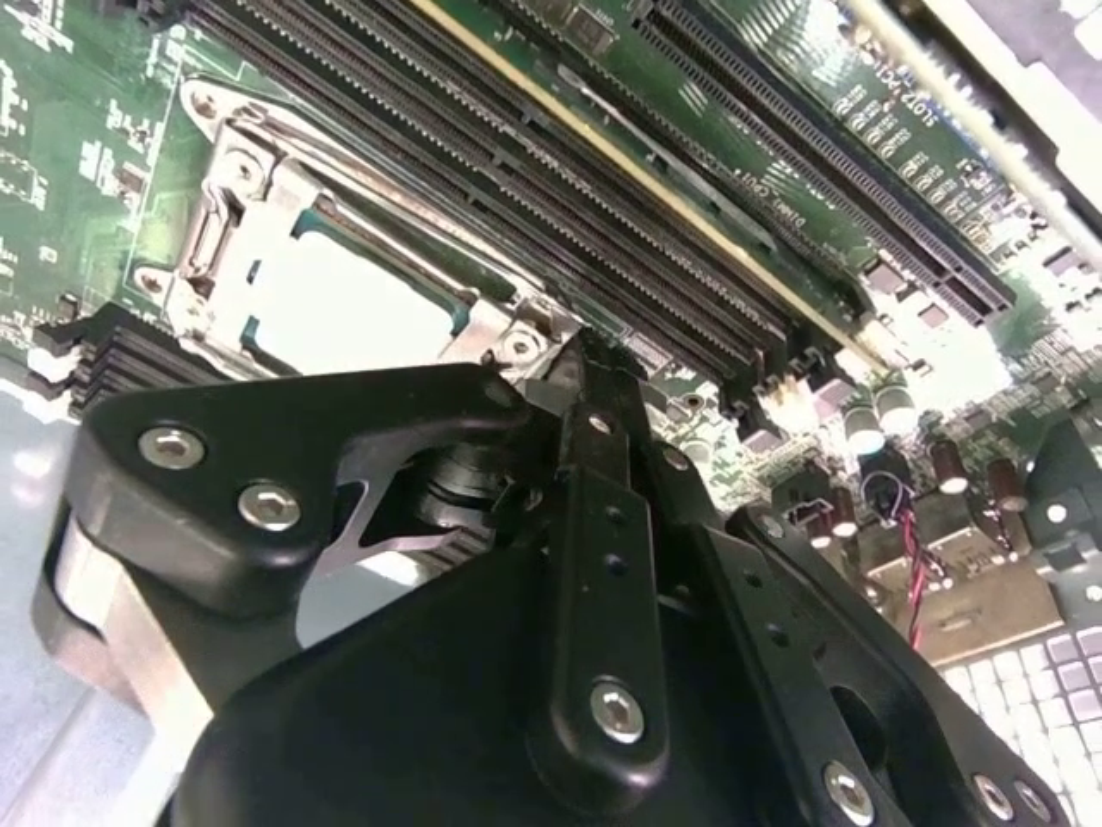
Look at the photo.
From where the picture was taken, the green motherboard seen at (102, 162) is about 150 mm away.
